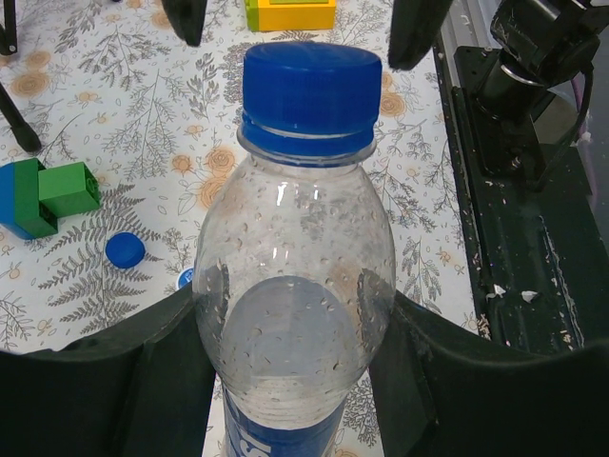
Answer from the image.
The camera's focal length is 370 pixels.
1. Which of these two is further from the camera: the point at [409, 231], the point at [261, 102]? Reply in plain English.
Ranking the point at [409, 231] and the point at [261, 102] by depth, the farther comes out as the point at [409, 231].
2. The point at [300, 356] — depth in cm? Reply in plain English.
From the lens, the point at [300, 356] is about 9.2cm away.
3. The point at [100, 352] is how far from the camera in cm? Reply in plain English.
The camera is separated from the point at [100, 352] by 6.7cm.
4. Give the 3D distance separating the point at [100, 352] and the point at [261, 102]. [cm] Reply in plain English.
The actual distance between the point at [100, 352] and the point at [261, 102] is close to 5.6cm.
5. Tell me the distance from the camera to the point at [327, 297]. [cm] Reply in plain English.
In camera coordinates, the point at [327, 297] has a depth of 8.9cm.
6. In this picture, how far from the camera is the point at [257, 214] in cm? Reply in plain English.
The depth of the point at [257, 214] is 8.6cm.
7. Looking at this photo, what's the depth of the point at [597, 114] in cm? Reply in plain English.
The camera sees the point at [597, 114] at a depth of 44.2cm.
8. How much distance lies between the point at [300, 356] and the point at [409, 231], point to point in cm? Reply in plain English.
The distance from the point at [300, 356] to the point at [409, 231] is 28.5cm.
